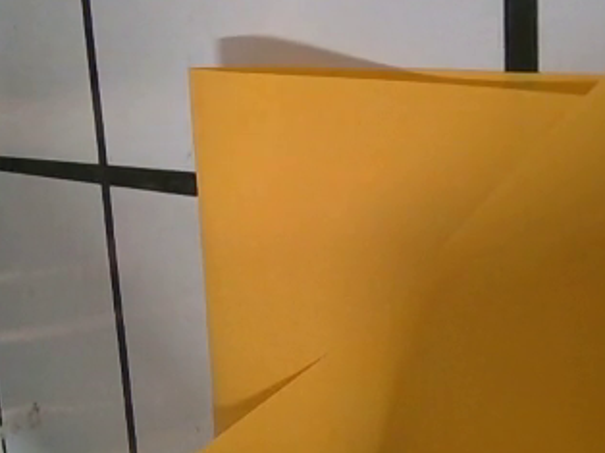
Question: Distance of the paper at [594, 293] from the lens? Reply in plain English.
Answer: Roughly 2.6 inches from the viewpoint.

Question: Need depth of the point at [488, 170] from the camera. Reply in plain English.
Answer: Its depth is about 3.0 inches.

Question: Using depth, how far is the paper at [594, 293] from the point at [480, 137]? Reply in plain English.
Answer: Around 0.7 inches, point to point.

Question: How far away from the viewer does the point at [578, 62] sit? Reply in plain English.
Answer: The depth is 2.6 inches.

Question: Estimate how far from the lens the point at [413, 328] is. Reply in plain English.
Answer: Around 3.4 inches.

Question: At what distance from the camera does the point at [480, 137] appear? Reply in plain English.
Answer: It's roughly 3.0 inches from the lens.

